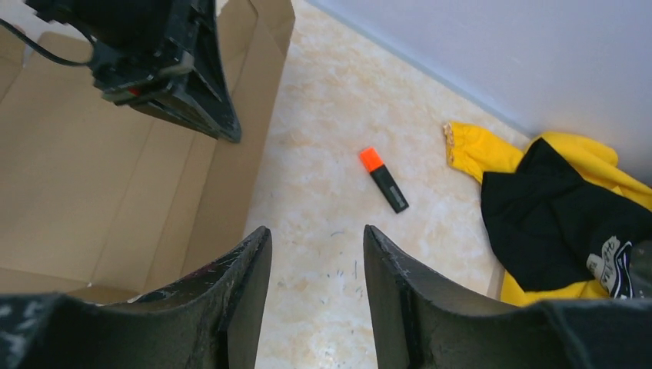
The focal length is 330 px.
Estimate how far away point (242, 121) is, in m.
0.281
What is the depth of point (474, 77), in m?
0.580
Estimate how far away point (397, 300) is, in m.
0.083
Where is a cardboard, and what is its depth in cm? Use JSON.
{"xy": [125, 190], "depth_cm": 41.9}
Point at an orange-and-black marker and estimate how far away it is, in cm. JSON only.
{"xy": [370, 157], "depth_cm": 49.7}
